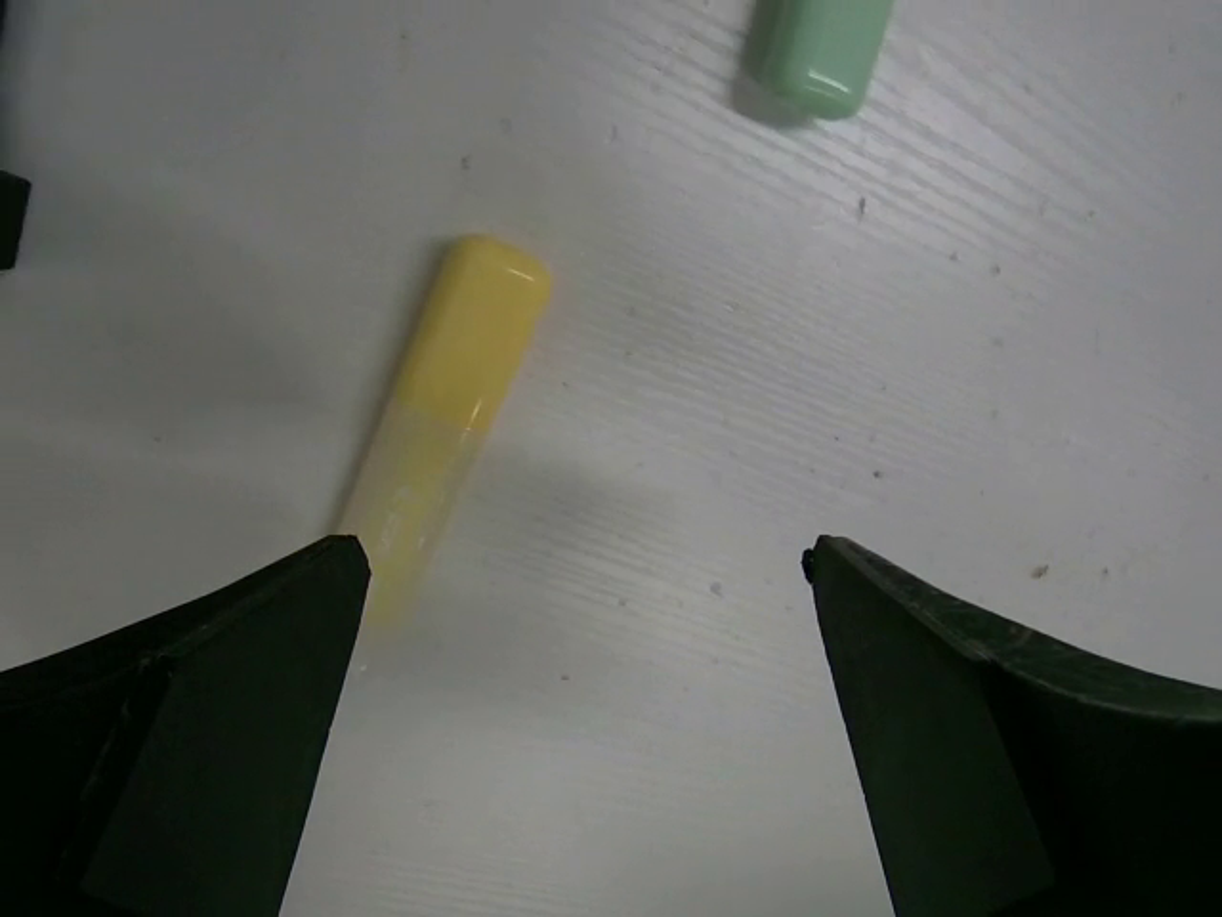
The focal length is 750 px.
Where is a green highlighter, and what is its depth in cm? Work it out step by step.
Pixel: (812, 52)
Edge pixels: (753, 34), (873, 64)
Size in pixels = sqrt((873 - 753)**2 + (64 - 34)**2) = 124 px
Actual size ~ 2.8 cm
Depth = focal length * actual size / size in pixels = 750 * 2.8 / 124 = 16.9 cm
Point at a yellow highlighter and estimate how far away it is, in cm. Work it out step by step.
Pixel: (489, 295)
Edge pixels: (385, 411), (476, 452)
Size in pixels = sqrt((476 - 385)**2 + (452 - 411)**2) = 100 px
Actual size ~ 2.3 cm
Depth = focal length * actual size / size in pixels = 750 * 2.3 / 100 = 17.2 cm
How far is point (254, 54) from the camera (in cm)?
15.4
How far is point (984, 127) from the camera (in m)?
0.185
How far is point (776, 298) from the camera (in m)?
0.190
